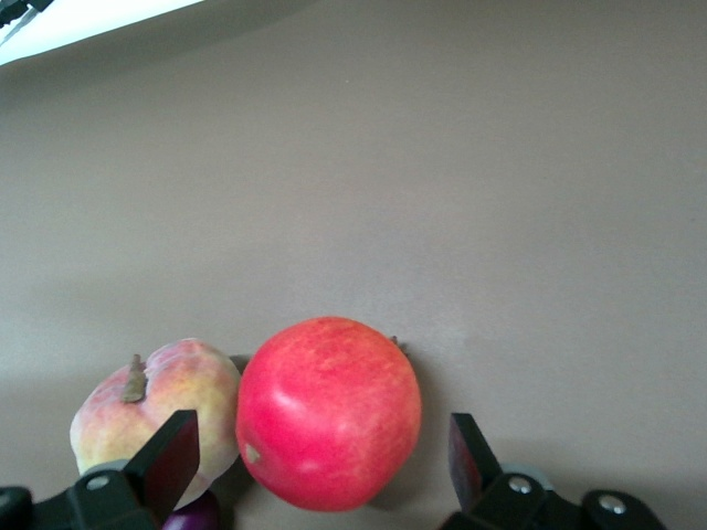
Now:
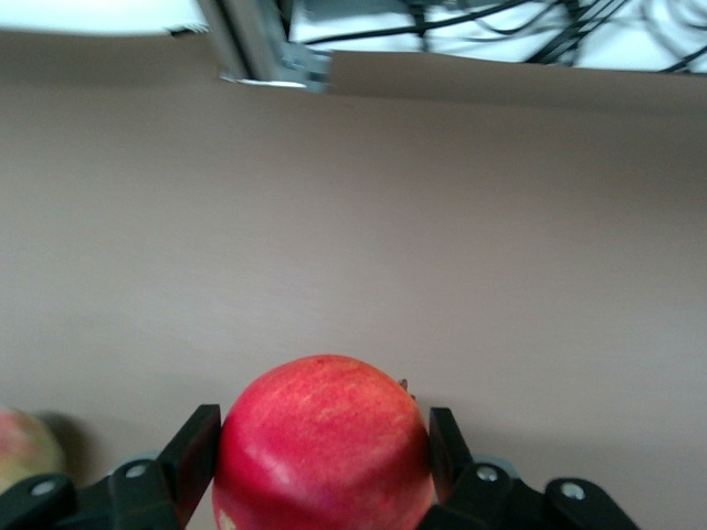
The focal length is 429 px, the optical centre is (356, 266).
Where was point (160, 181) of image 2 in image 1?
[306, 100]
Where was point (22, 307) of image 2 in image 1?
[187, 254]
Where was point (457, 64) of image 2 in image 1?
out of view
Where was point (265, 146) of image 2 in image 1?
[414, 33]
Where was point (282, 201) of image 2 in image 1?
[447, 81]
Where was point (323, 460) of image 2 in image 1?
moved
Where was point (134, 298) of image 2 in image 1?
[297, 221]
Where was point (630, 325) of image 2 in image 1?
out of view
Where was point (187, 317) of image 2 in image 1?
[360, 228]
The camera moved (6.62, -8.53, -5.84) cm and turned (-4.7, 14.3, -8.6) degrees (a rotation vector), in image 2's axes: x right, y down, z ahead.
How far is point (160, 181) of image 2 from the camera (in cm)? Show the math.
Match in image 1: (306, 100)
Lens distortion: small
Without the rotation = (306, 100) rotated by (4.7, -14.3, 8.6) degrees = (220, 32)
Parallax in y = 32 - 181 = -149 px
Pixels from centre = 32 - 266 = -234 px
Depth = (focal length * move down - pixels from centre * move ahead) / parallax = (429 * (-8.53) - (-234) * (-5.84)) / (-149) = (-3659.37 - 1366.56) / (-149) = -5025.93 / (-149) = 33.7 cm
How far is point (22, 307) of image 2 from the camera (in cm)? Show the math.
Match in image 1: (187, 254)
Lens distortion: small
Without the rotation = (187, 254) rotated by (4.7, -14.3, 8.6) degrees = (52, 176)
Parallax in y = 176 - 307 = -131 px
Pixels from centre = 176 - 266 = -90 px
Depth = (focal length * move down - pixels from centre * move ahead) / parallax = (429 * (-8.53) - (-90) * (-5.84)) / (-131) = (-3659.37 - 525.6) / (-131) = -4184.97 / (-131) = 31.9 cm
